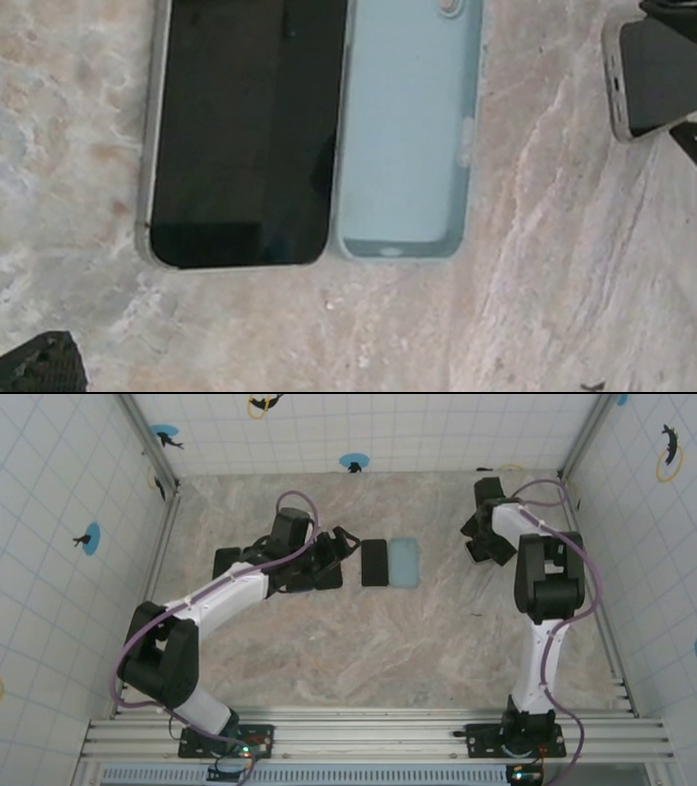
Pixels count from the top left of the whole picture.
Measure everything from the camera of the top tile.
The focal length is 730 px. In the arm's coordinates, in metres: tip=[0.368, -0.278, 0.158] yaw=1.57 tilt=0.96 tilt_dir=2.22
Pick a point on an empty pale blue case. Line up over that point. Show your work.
Empty pale blue case: pixel (409, 95)
Where the gripper would land: (15, 259)
Error right in the image ≈ 0.154 m
Error up in the image ≈ 0.051 m
Image right, in the arm's axes = (cos(yaw), sin(yaw)) = (cos(1.57), sin(1.57)) = (0.001, 1.000)
Image up, in the arm's axes = (-sin(yaw), cos(yaw)) = (-1.000, 0.001)
Move = error right · image right + error up · image up = 0.154 · (0.001, 1.000) + 0.051 · (-1.000, 0.001) = (-0.051, 0.154) m
New position = tip + move = (0.368, -0.278) + (-0.051, 0.154) = (0.317, -0.124) m
Length of the move = √((-0.051)² + 0.154²) = 0.162 m
Lined up before moving (within 0.02 m)? 0.162 ≥ 0.02, so no
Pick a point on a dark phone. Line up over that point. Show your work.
Dark phone: pixel (246, 45)
Where the gripper would land: (15, 259)
Error right in the image ≈ 0.067 m
Error up in the image ≈ 0.063 m
Image right, in the arm's axes = (cos(yaw), sin(yaw)) = (cos(1.57), sin(1.57)) = (0.001, 1.000)
Image up, in the arm's axes = (-sin(yaw), cos(yaw)) = (-1.000, 0.001)
Move = error right · image right + error up · image up = 0.067 · (0.001, 1.000) + 0.063 · (-1.000, 0.001) = (-0.063, 0.067) m
New position = tip + move = (0.368, -0.278) + (-0.063, 0.067) = (0.305, -0.211) m
Length of the move = √((-0.063)² + 0.067²) = 0.092 m
Lined up before moving (within 0.02 m)? 0.092 ≥ 0.02, so no
